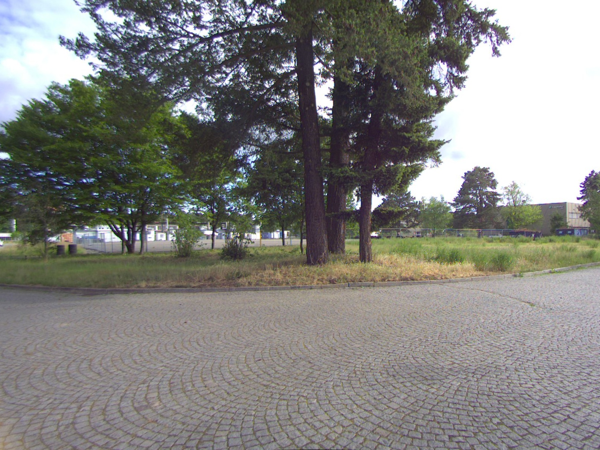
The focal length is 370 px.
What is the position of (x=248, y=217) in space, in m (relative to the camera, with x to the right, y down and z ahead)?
(-4.28, -0.57, 31.15)

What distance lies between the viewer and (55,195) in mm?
21091

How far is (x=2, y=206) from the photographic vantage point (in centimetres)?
2145

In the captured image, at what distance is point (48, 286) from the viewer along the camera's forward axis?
39.4 feet

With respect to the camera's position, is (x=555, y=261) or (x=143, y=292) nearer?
(x=143, y=292)

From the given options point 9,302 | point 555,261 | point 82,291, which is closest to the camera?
point 9,302

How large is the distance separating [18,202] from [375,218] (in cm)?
2105

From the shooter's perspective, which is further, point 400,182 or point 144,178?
point 144,178

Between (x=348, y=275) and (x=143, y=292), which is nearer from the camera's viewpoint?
(x=143, y=292)

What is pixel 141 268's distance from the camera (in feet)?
45.5

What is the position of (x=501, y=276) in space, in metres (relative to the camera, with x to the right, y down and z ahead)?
(6.82, 1.67, 12.11)

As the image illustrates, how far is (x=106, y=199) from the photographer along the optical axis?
2133 cm

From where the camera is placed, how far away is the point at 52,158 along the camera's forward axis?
21589 mm

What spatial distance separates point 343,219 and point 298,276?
14.3ft

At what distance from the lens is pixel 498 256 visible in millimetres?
14137

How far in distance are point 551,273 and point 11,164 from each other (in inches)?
1119

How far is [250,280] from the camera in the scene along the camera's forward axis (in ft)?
36.9

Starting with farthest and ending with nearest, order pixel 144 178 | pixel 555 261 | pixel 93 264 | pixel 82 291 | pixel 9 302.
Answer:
pixel 144 178
pixel 555 261
pixel 93 264
pixel 82 291
pixel 9 302

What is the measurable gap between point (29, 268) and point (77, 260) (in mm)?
2907

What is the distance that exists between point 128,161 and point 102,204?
4.24 meters

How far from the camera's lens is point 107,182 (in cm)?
2213

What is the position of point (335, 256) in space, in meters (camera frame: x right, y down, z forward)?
(1.43, 1.19, 14.54)

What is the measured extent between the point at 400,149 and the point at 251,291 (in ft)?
21.8
